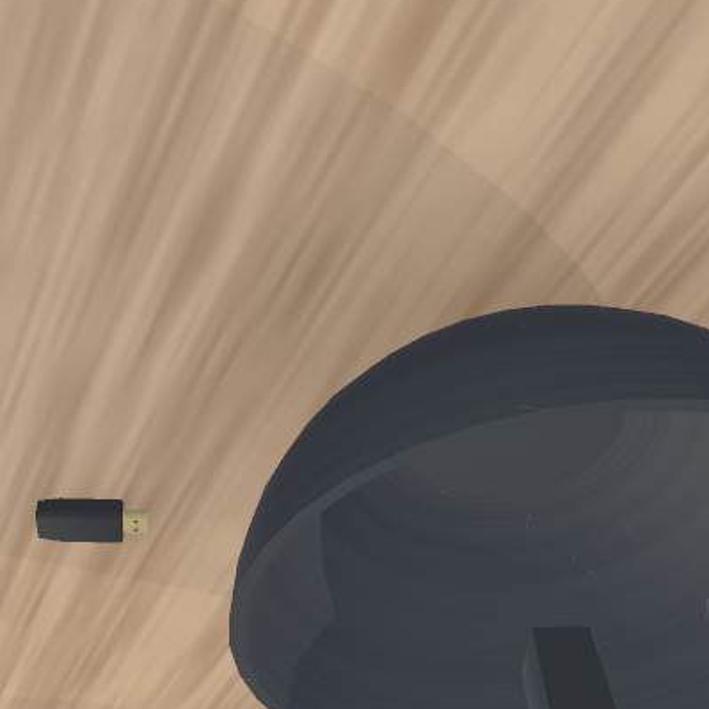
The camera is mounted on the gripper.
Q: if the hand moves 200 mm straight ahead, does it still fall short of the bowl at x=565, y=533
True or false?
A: false
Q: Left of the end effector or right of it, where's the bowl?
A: right
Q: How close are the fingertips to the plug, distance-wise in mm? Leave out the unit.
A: 149
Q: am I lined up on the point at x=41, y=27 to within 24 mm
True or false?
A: false
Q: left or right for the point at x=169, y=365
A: left
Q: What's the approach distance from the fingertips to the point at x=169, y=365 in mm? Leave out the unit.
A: 103
